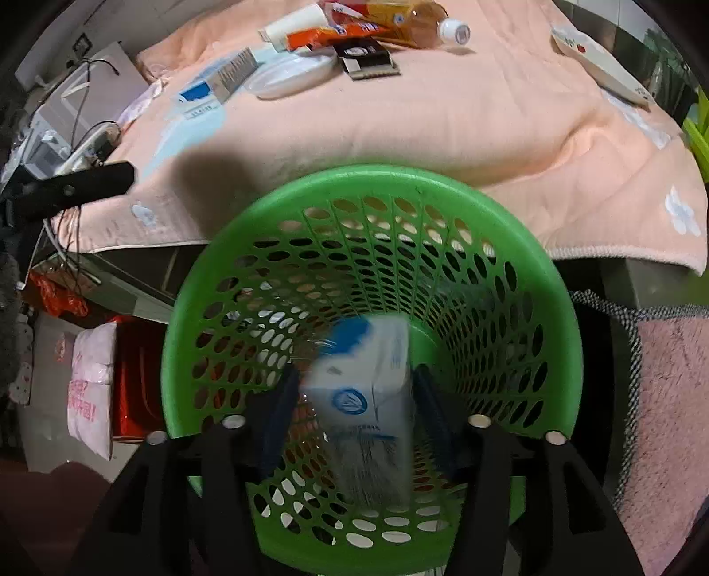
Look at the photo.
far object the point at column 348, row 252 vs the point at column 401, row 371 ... point at column 348, row 252
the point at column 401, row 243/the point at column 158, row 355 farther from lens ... point at column 158, row 355
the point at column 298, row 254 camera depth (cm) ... 23.2
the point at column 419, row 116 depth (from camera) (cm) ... 14.5
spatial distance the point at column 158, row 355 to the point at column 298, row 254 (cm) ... 49.1
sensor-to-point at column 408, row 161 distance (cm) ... 16.4
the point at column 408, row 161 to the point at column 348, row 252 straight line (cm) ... 10.7
